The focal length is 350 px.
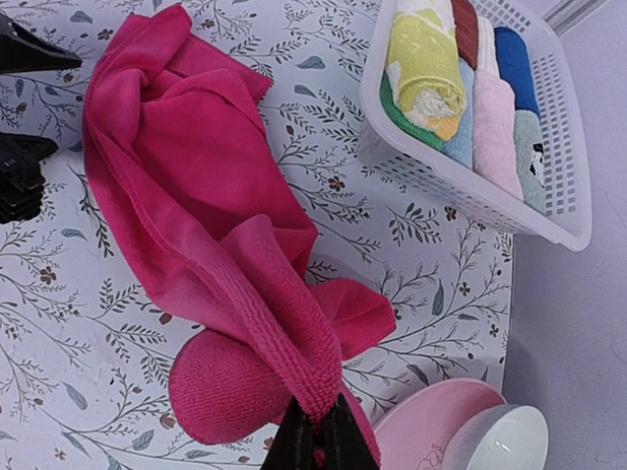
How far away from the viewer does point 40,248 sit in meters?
0.212

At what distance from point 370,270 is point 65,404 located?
0.275 metres

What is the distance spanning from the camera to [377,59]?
0.216m

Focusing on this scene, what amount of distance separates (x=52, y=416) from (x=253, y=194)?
240mm

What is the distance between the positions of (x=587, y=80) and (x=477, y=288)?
33.3 centimetres

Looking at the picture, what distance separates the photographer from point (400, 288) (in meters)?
0.300

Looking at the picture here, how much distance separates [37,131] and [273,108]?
0.720ft

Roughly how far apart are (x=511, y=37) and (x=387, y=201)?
312 mm

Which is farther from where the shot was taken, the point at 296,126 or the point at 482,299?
the point at 482,299

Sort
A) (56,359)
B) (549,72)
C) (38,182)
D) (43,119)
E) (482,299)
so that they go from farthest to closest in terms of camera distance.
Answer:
(549,72) → (482,299) → (43,119) → (56,359) → (38,182)

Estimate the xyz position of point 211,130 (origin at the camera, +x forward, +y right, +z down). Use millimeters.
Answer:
(249, -78, -80)

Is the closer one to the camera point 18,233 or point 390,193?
point 18,233

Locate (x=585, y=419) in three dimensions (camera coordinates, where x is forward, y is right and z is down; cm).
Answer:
(24.6, 28.2, 19.3)

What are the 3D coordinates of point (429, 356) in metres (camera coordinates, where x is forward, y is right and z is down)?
(0.295, 0.107, 0.113)

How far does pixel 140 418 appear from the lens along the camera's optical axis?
0.211 meters

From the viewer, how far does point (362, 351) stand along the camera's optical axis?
26.5 centimetres

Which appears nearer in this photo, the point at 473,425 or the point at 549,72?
the point at 473,425

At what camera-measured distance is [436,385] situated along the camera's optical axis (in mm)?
262

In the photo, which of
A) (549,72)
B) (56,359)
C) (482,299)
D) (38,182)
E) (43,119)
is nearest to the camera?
(38,182)

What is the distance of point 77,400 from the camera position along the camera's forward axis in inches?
7.78

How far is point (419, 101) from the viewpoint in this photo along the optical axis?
0.211 m

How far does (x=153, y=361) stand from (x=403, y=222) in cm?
24.5

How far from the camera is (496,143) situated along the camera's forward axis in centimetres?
29.1
